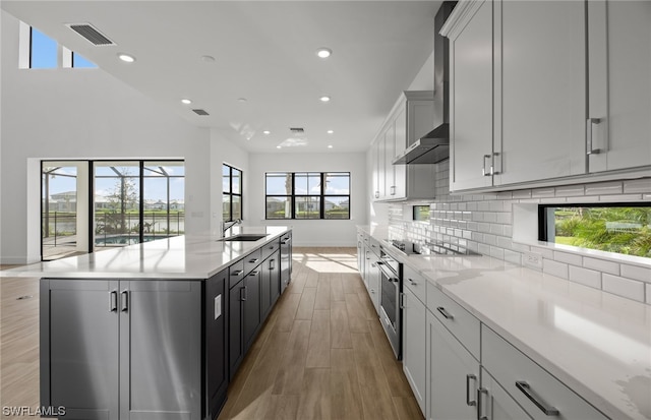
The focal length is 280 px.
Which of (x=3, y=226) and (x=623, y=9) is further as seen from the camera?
(x=3, y=226)

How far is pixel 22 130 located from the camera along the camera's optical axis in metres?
5.88

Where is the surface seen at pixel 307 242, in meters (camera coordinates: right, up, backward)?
(-0.53, -0.96, -8.34)

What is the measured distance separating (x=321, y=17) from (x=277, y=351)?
285 cm

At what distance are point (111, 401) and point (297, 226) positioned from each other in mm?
6864

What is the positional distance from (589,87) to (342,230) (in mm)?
7509

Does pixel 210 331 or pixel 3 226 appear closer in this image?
pixel 210 331

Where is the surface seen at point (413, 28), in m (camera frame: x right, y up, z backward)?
(0.79, 1.62, -2.52)

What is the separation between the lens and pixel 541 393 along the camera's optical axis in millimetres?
701

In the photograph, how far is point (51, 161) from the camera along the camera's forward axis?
238 inches

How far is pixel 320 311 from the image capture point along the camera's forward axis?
129 inches

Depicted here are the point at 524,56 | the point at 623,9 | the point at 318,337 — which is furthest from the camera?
the point at 318,337

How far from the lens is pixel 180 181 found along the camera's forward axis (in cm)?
606

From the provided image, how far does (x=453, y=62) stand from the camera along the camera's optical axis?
182 cm

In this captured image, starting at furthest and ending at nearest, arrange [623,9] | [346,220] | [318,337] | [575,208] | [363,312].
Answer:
1. [346,220]
2. [363,312]
3. [318,337]
4. [575,208]
5. [623,9]

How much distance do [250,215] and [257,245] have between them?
6018mm

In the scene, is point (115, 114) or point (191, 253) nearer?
point (191, 253)

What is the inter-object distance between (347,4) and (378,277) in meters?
2.40

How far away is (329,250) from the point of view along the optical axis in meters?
7.57

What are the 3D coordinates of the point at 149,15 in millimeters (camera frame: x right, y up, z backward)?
(-1473, 1622, -2354)

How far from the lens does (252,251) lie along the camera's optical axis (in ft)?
7.87

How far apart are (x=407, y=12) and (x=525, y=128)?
172cm

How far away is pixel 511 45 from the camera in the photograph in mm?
1241
